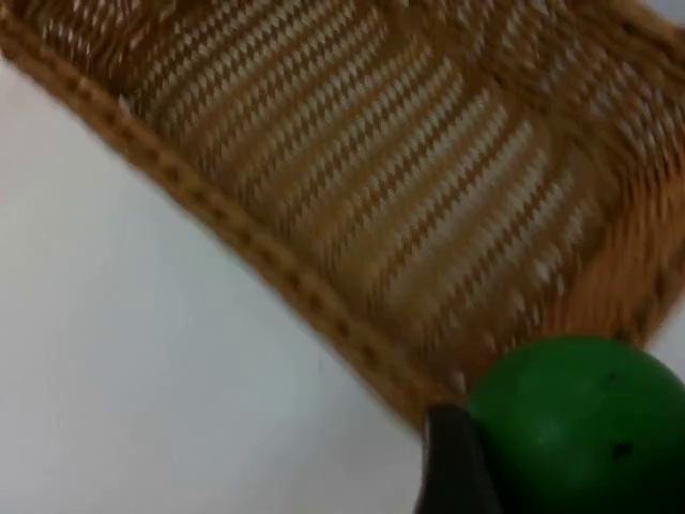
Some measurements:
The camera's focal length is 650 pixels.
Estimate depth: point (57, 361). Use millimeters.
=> 535 millimeters
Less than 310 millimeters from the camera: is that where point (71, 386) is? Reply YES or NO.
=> NO
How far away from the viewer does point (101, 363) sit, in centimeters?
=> 53.8 centimeters
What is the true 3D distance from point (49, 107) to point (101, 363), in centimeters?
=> 29.3 centimeters
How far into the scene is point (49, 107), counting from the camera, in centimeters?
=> 66.9 centimeters
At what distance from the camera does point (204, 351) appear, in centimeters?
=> 54.9 centimeters
